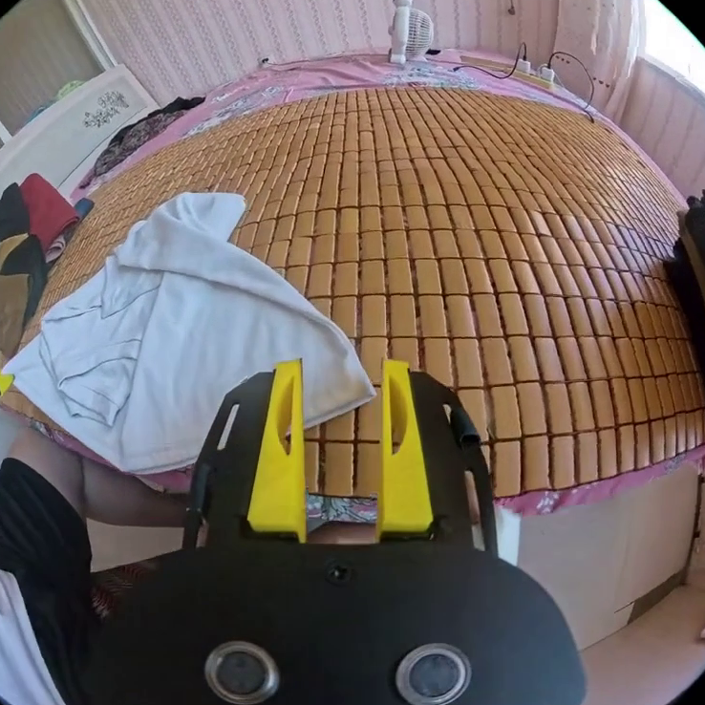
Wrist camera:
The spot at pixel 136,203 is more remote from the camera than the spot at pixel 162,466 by 8.0 inches.
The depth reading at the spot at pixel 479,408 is 6.4 inches.
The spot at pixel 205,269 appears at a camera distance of 9.2 inches.
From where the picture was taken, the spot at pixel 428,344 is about 7.3 inches away.
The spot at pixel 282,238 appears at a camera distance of 9.7 inches.
